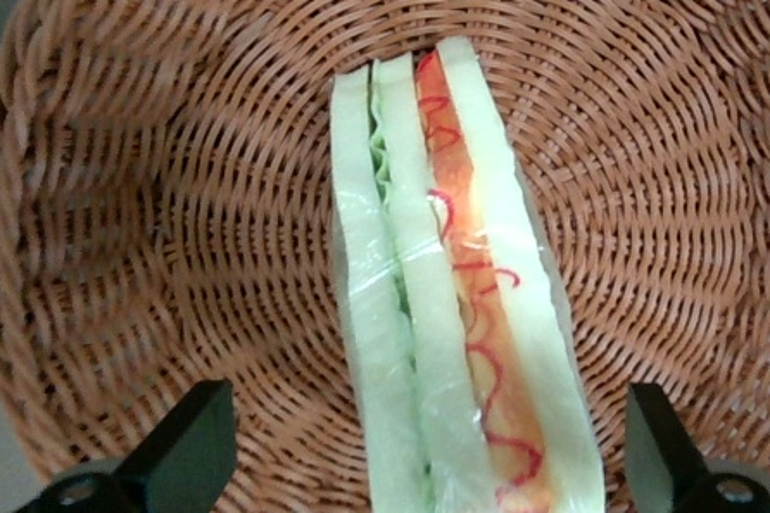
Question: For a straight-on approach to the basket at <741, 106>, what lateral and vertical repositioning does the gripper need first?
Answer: right 4.2 in, then up 2.6 in

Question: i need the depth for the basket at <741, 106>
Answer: approximately 9.6 in

